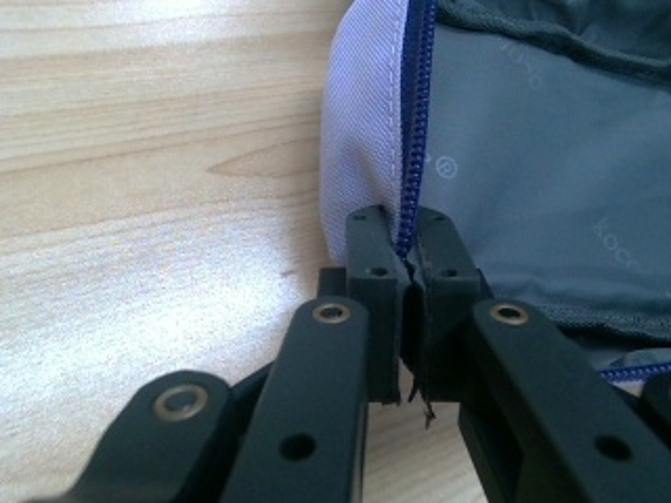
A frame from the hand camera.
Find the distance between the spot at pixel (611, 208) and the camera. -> 17.4 centimeters
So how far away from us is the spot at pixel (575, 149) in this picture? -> 17.9 centimeters
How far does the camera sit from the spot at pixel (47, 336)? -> 10.9 centimeters
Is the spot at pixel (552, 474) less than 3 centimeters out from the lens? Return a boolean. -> false
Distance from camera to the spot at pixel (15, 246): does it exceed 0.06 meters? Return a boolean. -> true
